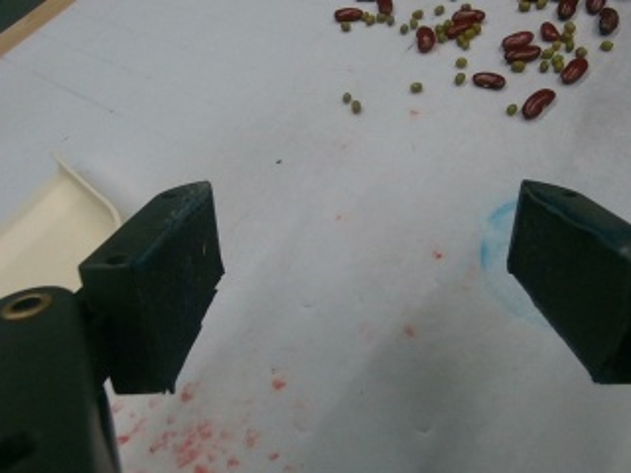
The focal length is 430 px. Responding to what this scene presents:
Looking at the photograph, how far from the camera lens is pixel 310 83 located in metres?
0.216

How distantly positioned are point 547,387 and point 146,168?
0.194m

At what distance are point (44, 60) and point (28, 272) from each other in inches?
7.49

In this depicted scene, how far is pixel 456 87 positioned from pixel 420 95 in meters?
0.016

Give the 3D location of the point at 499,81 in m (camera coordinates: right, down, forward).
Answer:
(0.079, -0.066, 0.178)

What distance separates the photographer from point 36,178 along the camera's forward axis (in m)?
0.238

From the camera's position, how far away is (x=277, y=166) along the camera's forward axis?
0.630 feet

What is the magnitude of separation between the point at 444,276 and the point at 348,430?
5.8cm

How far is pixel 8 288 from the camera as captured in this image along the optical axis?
0.195 meters

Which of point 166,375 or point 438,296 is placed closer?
point 166,375

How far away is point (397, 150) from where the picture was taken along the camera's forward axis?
0.177 meters

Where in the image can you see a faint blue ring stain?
[497, 245]

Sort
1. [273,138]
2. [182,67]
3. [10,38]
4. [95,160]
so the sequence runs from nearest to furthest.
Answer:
[273,138] < [95,160] < [182,67] < [10,38]

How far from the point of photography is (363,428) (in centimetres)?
12.6

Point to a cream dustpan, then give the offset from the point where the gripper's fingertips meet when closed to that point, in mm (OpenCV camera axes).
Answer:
(4, 245), offset (-157, 9, 102)

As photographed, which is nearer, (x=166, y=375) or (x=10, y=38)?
(x=166, y=375)

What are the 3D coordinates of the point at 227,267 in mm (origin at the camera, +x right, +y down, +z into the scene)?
(-34, 12, 171)

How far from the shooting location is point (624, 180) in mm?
142

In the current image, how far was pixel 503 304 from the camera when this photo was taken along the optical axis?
13.2 cm
